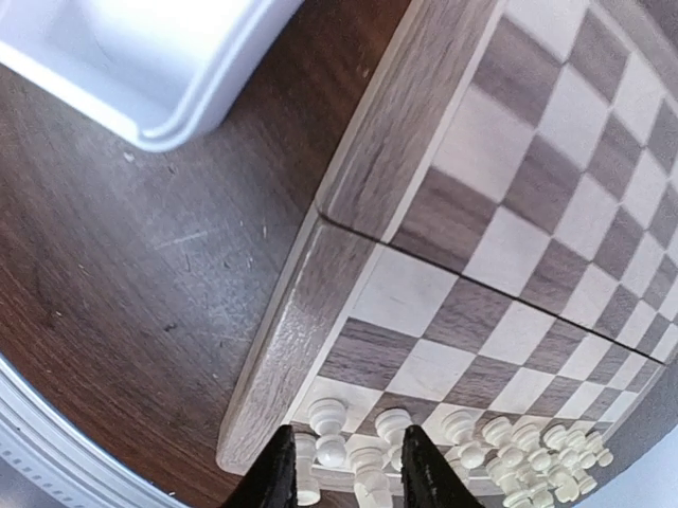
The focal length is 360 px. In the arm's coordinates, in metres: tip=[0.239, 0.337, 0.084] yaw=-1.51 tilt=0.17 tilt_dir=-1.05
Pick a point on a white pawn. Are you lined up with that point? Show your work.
White pawn: at (325, 412)
Going straight down, the gripper lands at: (332, 359)
Gap right in the image: about -0.004 m
Gap up in the image: about -0.030 m
Image right, in the arm's axes = (cos(yaw), sin(yaw)) = (cos(-1.51), sin(-1.51)) = (0.061, -0.998)
Image up, in the arm's axes = (-sin(yaw), cos(yaw)) = (0.998, 0.061)
Move = gap right * image right + gap up * image up = -0.004 * (0.061, -0.998) + (-0.030) * (0.998, 0.061) = (-0.030, 0.002) m
Goal = tip + move = (0.239, 0.337) + (-0.030, 0.002) = (0.209, 0.339) m
Distance to move = sqrt((-0.030)^2 + 0.002^2) = 0.030 m
Lined up (within 0.02 m)? 0.030 >= 0.02, so no
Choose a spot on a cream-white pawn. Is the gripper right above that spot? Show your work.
Cream-white pawn: at (498, 434)
Going straight down, the gripper lands at: (332, 359)
Gap right in the image: about 0.082 m
Gap up in the image: about -0.062 m
Image right, in the arm's axes = (cos(yaw), sin(yaw)) = (cos(-1.51), sin(-1.51)) = (0.061, -0.998)
Image up, in the arm's axes = (-sin(yaw), cos(yaw)) = (0.998, 0.061)
Move = gap right * image right + gap up * image up = 0.082 * (0.061, -0.998) + (-0.062) * (0.998, 0.061) = (-0.057, -0.086) m
Goal = tip + move = (0.239, 0.337) + (-0.057, -0.086) = (0.182, 0.251) m
Distance to move = sqrt((-0.057)^2 + (-0.086)^2) = 0.103 m
Lined up (within 0.02 m)? 0.103 >= 0.02, so no
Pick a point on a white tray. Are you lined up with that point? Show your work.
White tray: at (156, 69)
Going straight down, the gripper lands at: (332, 359)
Gap right in the image: about -0.057 m
Gap up in the image: about 0.109 m
Image right, in the arm's axes = (cos(yaw), sin(yaw)) = (cos(-1.51), sin(-1.51)) = (0.061, -0.998)
Image up, in the arm's axes = (-sin(yaw), cos(yaw)) = (0.998, 0.061)
Move = gap right * image right + gap up * image up = -0.057 * (0.061, -0.998) + 0.109 * (0.998, 0.061) = (0.105, 0.064) m
Goal = tip + move = (0.239, 0.337) + (0.105, 0.064) = (0.344, 0.401) m
Distance to move = sqrt(0.105^2 + 0.064^2) = 0.123 m
Lined up (within 0.02 m)? 0.123 >= 0.02, so no
